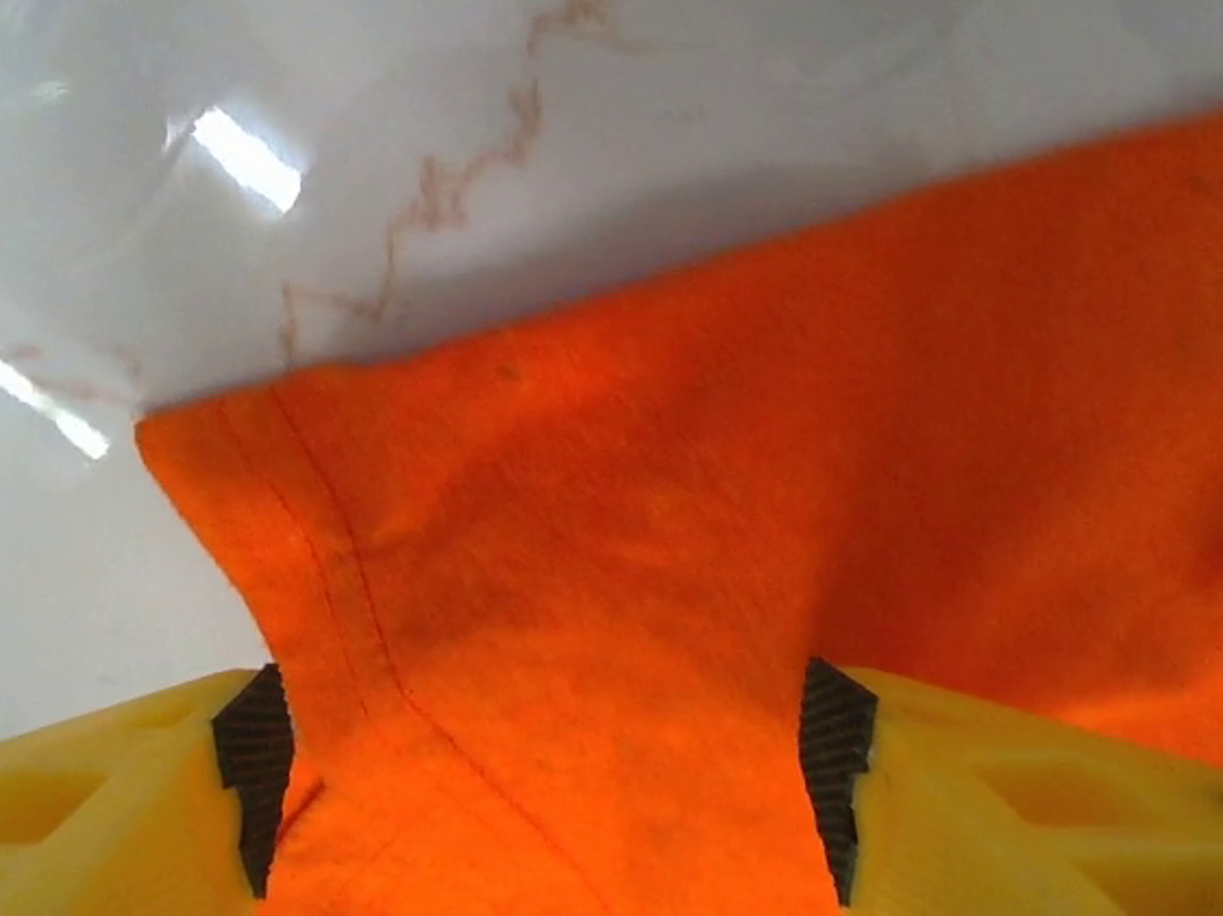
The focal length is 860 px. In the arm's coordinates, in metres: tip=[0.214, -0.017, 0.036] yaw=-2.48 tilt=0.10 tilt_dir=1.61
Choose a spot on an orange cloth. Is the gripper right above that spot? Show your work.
Orange cloth: pixel (542, 558)
Where the gripper would land: (547, 613)
Error right in the image ≈ -0.002 m
Error up in the image ≈ 0.008 m
Image right, in the arm's axes = (cos(yaw), sin(yaw)) = (cos(-2.48), sin(-2.48)) = (-0.789, -0.614)
Image up, in the arm's axes = (-sin(yaw), cos(yaw)) = (0.614, -0.789)
Move = error right · image right + error up · image up = -0.002 · (-0.789, -0.614) + 0.008 · (0.614, -0.789) = (0.006, -0.005) m
New position = tip + move = (0.214, -0.017) + (0.006, -0.005) = (0.220, -0.022) m
Length of the move = √(0.006² + (-0.005)²) = 0.008 m
Lined up (within 0.02 m)? 0.008 < 0.02, so yes
